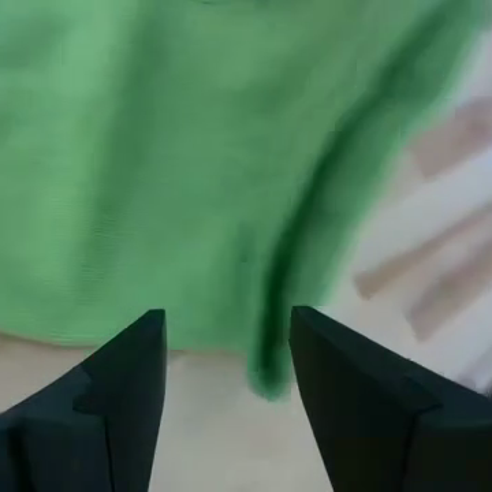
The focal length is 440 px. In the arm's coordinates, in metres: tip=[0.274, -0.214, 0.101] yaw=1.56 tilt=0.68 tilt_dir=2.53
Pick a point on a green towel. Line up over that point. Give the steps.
Green towel: pixel (159, 137)
Where the gripper would land: (111, 334)
Gap right in the picture ≈ 0.022 m
Gap up in the picture ≈ 0.102 m
Picture right, in the arm's axes = (cos(yaw), sin(yaw)) = (cos(1.56), sin(1.56)) = (0.011, 1.000)
Picture up, in the arm's axes = (-sin(yaw), cos(yaw)) = (-1.000, 0.011)
Move = gap right * picture right + gap up * picture up = 0.022 * (0.011, 1.000) + 0.102 * (-1.000, 0.011) = (-0.102, 0.023) m
Target = tip + move = (0.274, -0.214) + (-0.102, 0.023) = (0.172, -0.191) m
Distance to move = sqrt((-0.102)^2 + 0.023^2) = 0.105 m
Lined up already (within 0.02 m)? 0.105 >= 0.02, so no
